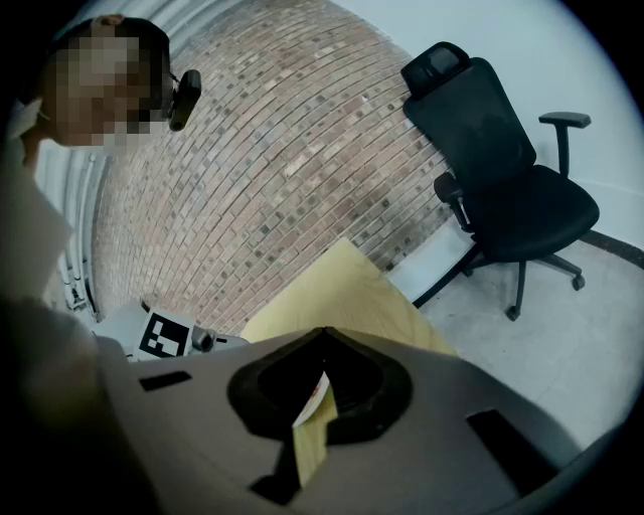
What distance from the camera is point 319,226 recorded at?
72.8 centimetres

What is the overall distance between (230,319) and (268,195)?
0.842m

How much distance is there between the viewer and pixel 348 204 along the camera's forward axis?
701 mm

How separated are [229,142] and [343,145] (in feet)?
1.806

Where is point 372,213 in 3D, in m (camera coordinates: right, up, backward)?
(0.244, 0.188, -0.718)

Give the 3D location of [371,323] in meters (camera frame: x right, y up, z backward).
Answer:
(0.060, -0.089, -0.172)

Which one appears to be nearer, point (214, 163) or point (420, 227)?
point (214, 163)

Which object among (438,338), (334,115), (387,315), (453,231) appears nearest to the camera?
(438,338)

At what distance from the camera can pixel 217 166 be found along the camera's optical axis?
0.603m

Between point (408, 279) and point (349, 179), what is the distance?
633mm

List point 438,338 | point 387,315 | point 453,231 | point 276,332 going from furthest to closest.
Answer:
point 453,231
point 276,332
point 387,315
point 438,338

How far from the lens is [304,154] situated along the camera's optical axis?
2.031 ft

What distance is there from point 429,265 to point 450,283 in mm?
233

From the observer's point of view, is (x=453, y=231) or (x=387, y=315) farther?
(x=453, y=231)

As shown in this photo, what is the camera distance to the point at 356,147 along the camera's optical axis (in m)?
0.616

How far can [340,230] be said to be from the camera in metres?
0.740

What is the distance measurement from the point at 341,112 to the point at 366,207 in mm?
482

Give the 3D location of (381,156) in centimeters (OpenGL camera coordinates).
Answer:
(28.0, 45.8, -63.1)

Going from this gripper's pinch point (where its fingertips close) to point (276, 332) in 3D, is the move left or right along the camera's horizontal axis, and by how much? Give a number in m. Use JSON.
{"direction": "left", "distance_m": 0.112}

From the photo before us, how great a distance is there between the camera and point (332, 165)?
64.1 centimetres

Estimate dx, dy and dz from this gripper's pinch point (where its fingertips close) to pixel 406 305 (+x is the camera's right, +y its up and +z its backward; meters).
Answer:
(0.102, -0.008, -0.049)

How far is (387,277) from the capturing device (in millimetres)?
829

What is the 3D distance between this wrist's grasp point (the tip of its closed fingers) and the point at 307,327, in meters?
0.189

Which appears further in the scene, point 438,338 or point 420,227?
point 420,227

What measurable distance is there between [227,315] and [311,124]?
3.965ft

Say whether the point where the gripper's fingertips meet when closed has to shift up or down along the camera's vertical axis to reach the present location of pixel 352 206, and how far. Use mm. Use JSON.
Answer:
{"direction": "up", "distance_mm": 270}

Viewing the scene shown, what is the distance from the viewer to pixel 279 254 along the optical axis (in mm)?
764
